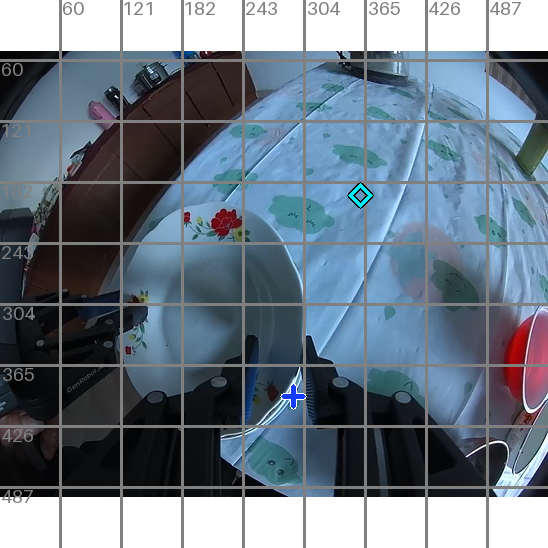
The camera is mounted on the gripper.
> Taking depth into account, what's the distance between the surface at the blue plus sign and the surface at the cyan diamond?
21.3 centimeters
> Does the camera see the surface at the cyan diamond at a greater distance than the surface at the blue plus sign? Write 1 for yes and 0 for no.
1
